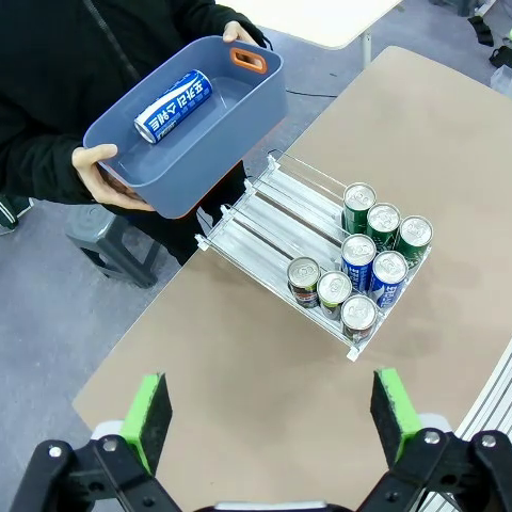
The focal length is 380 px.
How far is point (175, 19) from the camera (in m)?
0.634
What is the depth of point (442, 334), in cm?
61.9
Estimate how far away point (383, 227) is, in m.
0.561
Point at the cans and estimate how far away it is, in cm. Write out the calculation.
Location: (361, 268)
Edge pixels: (341, 258), (371, 266)
Apparent size = √((371 − 341)² + (266 − 258)²) = 31 px
Actual size ≈ 4.5 cm
Distance = focal length × actual size / apparent size = 380 × 4.5 / 31 = 55.2 cm
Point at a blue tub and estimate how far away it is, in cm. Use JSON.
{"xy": [239, 107], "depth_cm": 47.9}
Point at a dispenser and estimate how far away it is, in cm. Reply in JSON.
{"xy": [281, 213], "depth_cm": 75.6}
